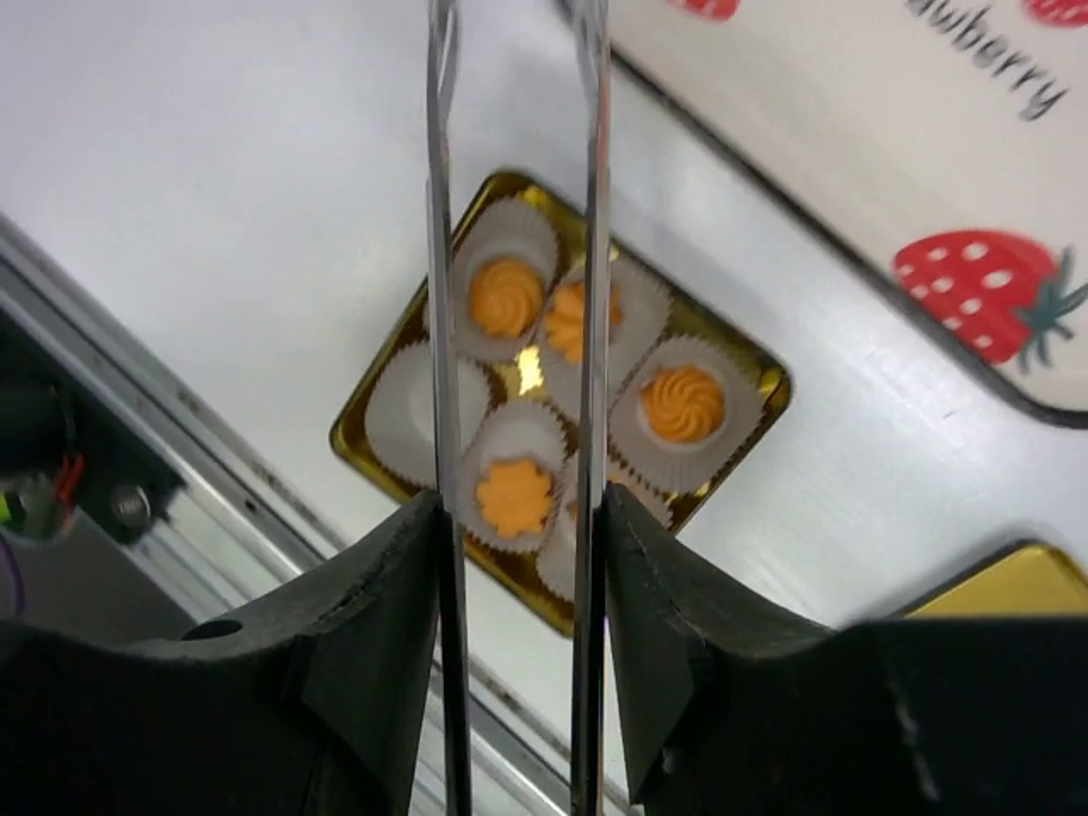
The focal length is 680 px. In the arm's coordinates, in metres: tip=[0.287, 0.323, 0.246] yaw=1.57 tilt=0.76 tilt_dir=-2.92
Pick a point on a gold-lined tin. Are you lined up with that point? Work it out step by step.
Gold-lined tin: pixel (515, 378)
Spot straight below the gripper: (616, 399)
Error right in the image ≈ -0.050 m
Error up in the image ≈ 0.010 m
Image right, in the arm's axes = (cos(yaw), sin(yaw)) = (cos(1.57), sin(1.57)) = (0.001, 1.000)
Image up, in the arm's axes = (-sin(yaw), cos(yaw)) = (-1.000, 0.001)
Move = error right × image right + error up × image up = -0.050 × (0.001, 1.000) + 0.010 × (-1.000, 0.001) = (-0.010, -0.050) m
New position = tip + move = (0.287, 0.323) + (-0.010, -0.050) = (0.277, 0.273) m
Distance to move = √((-0.010)² + (-0.050)²) = 0.051 m
Lined up (within 0.02 m)? 0.051 ≥ 0.02, so no
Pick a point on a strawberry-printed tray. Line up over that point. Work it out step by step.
Strawberry-printed tray: pixel (923, 123)
Spot straight below the gripper: (616, 399)
Error right in the image ≈ 0.138 m
Error up in the image ≈ 0.126 m
Image right, in the arm's axes = (cos(yaw), sin(yaw)) = (cos(1.57), sin(1.57)) = (0.001, 1.000)
Image up, in the arm's axes = (-sin(yaw), cos(yaw)) = (-1.000, 0.001)
Move = error right × image right + error up × image up = 0.138 × (0.001, 1.000) + 0.126 × (-1.000, 0.001) = (-0.126, 0.138) m
New position = tip + move = (0.287, 0.323) + (-0.126, 0.138) = (0.161, 0.461) m
Distance to move = √((-0.126)² + 0.138²) = 0.187 m
Lined up to begin with (within 0.02 m)? 0.187 ≥ 0.02, so no
